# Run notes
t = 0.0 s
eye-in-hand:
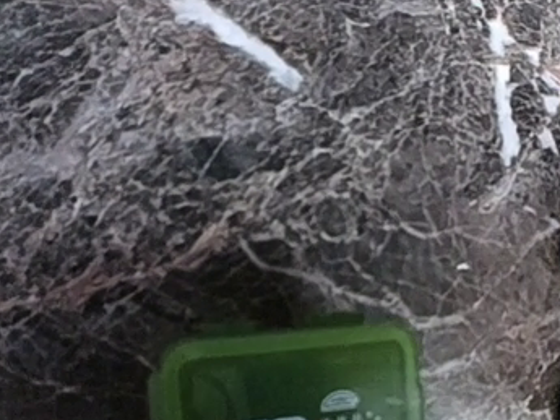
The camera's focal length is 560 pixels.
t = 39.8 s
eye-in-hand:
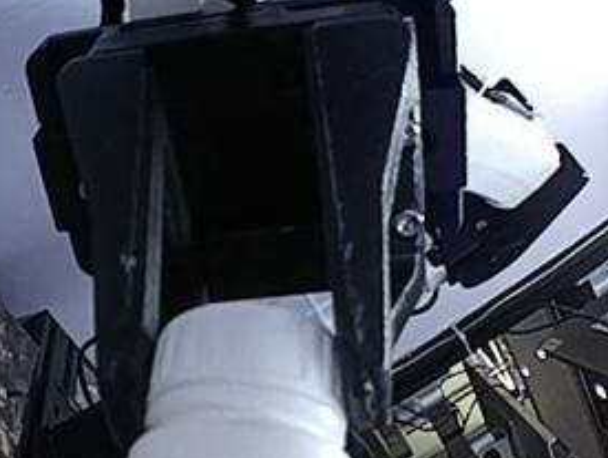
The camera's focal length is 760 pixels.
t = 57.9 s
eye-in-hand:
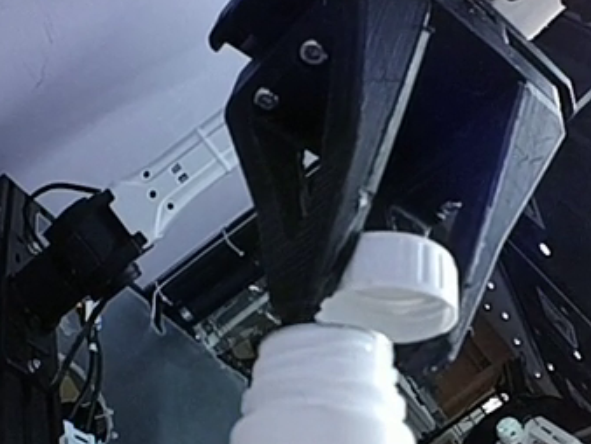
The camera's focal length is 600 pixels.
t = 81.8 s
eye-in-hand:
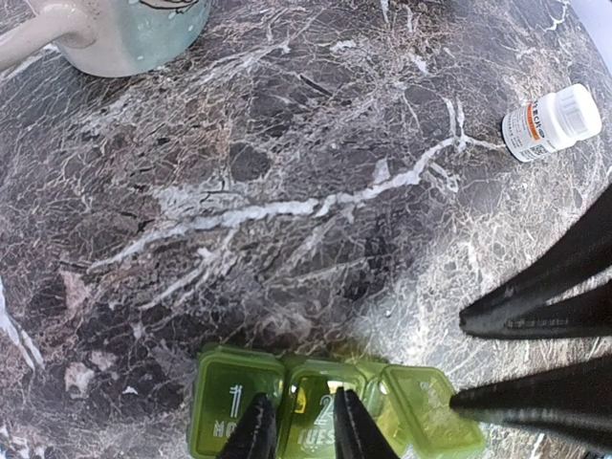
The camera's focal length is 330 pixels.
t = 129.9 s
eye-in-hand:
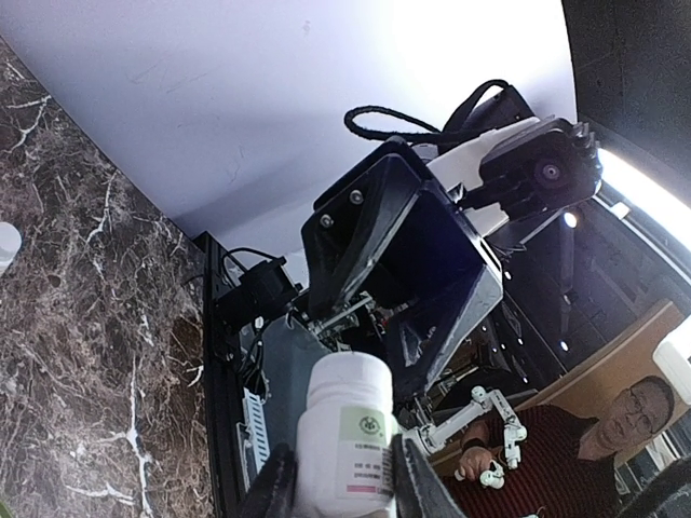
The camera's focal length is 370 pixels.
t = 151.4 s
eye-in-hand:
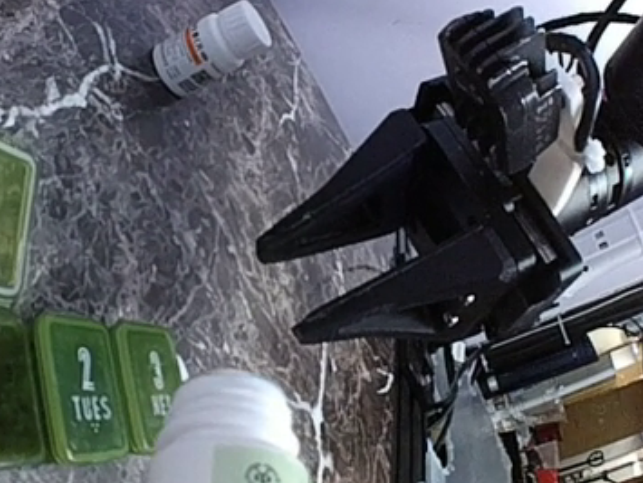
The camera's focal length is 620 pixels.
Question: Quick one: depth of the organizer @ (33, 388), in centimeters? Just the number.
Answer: 13.8

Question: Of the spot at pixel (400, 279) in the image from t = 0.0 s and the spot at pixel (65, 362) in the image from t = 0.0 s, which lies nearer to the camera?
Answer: spot at pixel (65, 362) in the image from t = 0.0 s

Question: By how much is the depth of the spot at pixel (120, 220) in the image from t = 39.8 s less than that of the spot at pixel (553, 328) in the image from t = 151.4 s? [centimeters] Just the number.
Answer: 75.7

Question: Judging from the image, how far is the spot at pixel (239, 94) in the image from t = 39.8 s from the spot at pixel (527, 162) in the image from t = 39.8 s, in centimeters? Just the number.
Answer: 32.5

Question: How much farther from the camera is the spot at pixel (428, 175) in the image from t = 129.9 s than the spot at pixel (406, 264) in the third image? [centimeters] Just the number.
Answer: 6.9

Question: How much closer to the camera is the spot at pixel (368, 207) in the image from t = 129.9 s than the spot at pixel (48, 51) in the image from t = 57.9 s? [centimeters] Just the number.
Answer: 47.9

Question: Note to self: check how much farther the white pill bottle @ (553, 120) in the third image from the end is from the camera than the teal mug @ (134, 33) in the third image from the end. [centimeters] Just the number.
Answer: 4.3

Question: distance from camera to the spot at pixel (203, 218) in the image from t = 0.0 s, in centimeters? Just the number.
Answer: 10.2

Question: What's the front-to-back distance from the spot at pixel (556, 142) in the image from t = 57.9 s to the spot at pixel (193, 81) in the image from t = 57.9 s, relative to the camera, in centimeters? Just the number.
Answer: 56.5

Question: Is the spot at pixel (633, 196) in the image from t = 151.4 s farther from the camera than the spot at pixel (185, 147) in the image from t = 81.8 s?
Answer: yes

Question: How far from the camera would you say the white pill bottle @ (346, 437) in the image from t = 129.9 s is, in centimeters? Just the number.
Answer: 8.4

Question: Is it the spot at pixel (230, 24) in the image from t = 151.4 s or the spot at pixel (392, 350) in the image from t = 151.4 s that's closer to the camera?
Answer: spot at pixel (230, 24) in the image from t = 151.4 s

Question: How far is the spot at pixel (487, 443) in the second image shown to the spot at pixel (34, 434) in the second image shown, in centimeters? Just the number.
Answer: 60.0

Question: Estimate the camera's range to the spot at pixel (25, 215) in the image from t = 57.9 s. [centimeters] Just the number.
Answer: 67.3

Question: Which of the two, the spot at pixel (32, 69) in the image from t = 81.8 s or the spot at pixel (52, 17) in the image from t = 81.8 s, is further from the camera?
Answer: spot at pixel (32, 69) in the image from t = 81.8 s

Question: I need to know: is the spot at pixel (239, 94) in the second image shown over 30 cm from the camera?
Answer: no

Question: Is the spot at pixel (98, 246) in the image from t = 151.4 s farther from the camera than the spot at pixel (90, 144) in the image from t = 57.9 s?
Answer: no

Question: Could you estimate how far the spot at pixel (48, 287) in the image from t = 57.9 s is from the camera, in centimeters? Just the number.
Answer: 52.3

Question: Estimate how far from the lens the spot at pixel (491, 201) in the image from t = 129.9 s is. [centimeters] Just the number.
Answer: 17.5

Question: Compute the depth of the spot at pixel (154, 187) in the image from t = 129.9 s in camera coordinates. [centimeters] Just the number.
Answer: 64.7

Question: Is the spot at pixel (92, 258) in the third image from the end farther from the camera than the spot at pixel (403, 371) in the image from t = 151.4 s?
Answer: no

